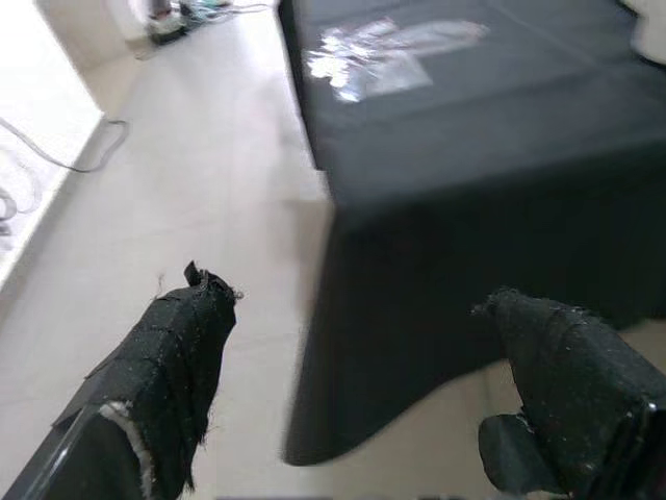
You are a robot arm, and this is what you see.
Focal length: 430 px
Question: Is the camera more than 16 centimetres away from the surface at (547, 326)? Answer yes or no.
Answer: No

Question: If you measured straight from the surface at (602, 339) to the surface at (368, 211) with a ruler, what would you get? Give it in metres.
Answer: 0.131

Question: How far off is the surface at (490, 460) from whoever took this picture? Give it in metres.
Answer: 0.087

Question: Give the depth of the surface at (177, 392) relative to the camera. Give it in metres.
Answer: 0.072

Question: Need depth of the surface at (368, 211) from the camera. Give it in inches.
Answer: 7.7

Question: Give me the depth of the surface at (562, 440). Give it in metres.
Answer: 0.075

